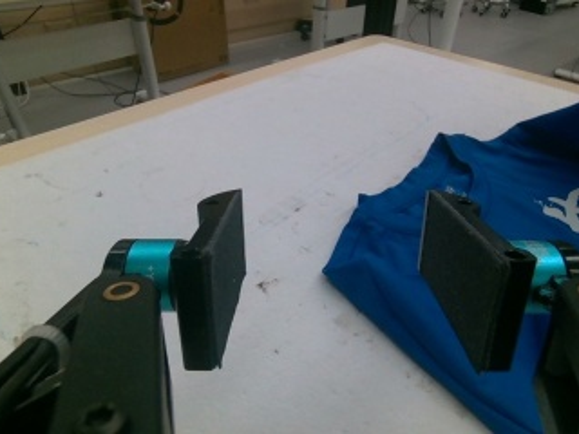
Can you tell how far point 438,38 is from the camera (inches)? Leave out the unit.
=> 82
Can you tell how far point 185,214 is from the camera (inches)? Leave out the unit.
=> 11
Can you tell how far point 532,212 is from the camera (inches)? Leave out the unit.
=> 11
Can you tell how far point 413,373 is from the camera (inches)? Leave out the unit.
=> 7
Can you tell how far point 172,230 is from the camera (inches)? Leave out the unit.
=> 11
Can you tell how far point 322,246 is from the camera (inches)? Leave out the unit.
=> 10
